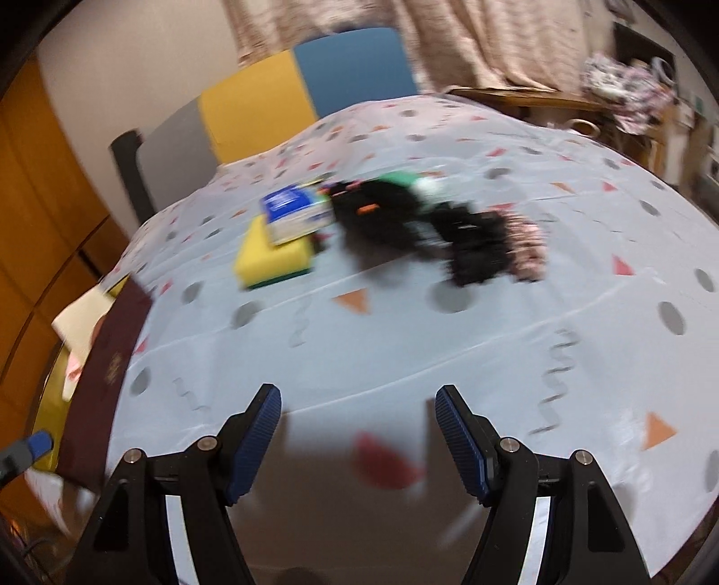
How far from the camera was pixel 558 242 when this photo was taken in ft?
0.576

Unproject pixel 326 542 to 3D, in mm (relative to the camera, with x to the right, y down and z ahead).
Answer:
(-15, 108, 98)

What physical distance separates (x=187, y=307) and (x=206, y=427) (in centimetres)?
15.4

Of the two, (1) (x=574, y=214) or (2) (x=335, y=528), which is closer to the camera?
(2) (x=335, y=528)

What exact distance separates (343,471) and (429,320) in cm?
10.3

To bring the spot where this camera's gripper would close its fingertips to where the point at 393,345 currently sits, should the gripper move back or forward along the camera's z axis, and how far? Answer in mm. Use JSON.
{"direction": "forward", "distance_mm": 37}

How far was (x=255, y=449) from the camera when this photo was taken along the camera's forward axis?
8.3 centimetres

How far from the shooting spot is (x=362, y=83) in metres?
0.688

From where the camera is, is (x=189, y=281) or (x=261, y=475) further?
(x=189, y=281)

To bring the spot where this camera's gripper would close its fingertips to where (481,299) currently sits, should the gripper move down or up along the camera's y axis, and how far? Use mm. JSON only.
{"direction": "up", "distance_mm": 46}

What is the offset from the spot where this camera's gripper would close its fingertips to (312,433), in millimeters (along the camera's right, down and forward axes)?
(-26, 28, 11)

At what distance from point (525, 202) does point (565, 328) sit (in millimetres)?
148

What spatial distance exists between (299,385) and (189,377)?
105 millimetres

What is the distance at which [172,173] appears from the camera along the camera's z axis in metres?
0.801

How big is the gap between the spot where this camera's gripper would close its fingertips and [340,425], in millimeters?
27

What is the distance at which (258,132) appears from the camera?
2.493 ft

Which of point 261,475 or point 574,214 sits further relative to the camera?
point 574,214

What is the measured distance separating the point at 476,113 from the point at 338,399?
555mm

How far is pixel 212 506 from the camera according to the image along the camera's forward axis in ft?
0.155

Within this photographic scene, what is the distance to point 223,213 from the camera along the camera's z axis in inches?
17.38

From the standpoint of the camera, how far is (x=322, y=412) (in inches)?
5.81

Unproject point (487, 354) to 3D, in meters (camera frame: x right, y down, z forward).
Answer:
(0.072, 0.022, 0.141)

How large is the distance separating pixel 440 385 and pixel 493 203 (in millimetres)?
191

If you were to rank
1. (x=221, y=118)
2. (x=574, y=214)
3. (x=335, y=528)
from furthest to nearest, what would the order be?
(x=221, y=118) > (x=574, y=214) > (x=335, y=528)

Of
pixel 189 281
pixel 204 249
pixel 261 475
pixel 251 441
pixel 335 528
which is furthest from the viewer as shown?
pixel 204 249

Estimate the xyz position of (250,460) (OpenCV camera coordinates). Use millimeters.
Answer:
(-35, 48, 77)

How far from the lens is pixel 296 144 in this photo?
667 millimetres
